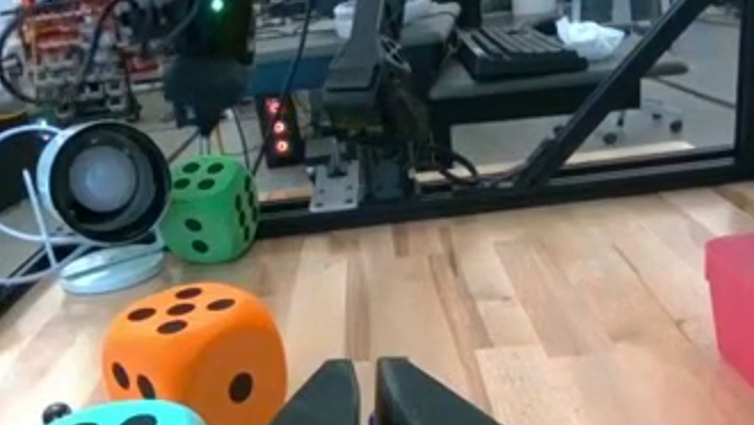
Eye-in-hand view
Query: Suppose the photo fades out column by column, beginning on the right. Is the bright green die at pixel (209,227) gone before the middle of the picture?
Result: no
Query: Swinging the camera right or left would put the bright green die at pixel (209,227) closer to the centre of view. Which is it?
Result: left
